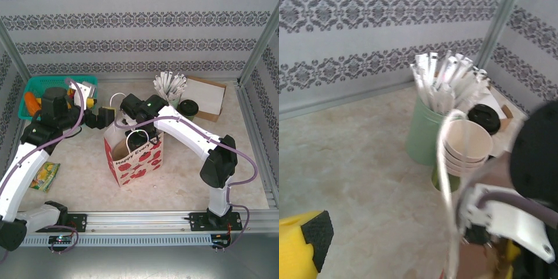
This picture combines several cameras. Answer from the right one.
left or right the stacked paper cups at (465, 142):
right
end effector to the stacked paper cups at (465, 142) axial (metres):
0.323
